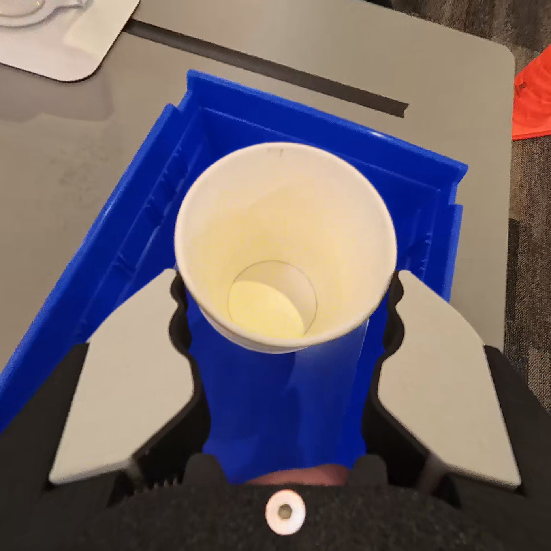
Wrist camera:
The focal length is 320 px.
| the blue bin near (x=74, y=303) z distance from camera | 0.188 meters |
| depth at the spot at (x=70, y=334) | 0.192 meters |
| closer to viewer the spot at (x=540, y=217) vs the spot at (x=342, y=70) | the spot at (x=342, y=70) |
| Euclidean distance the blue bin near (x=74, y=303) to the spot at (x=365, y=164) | 0.222 meters |
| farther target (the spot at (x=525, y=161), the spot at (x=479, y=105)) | the spot at (x=525, y=161) |
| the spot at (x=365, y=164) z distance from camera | 0.253 meters |
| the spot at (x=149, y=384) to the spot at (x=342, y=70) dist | 0.435 meters |
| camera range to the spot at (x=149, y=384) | 0.075 meters |
